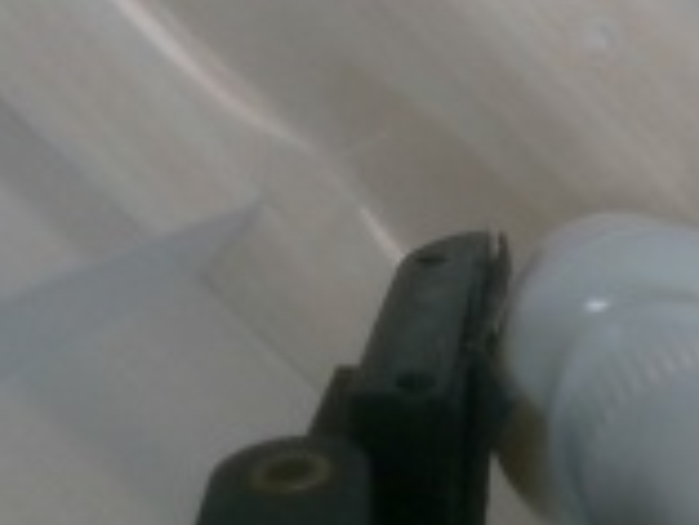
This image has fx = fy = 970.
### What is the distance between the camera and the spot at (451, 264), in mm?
99 millimeters

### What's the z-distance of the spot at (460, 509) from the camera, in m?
0.076 meters

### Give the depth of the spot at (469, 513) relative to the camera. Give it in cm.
8.0 centimeters

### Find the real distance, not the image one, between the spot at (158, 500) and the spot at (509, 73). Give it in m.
0.091 meters

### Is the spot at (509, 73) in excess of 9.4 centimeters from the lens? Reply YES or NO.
YES

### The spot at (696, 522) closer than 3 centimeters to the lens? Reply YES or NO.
NO

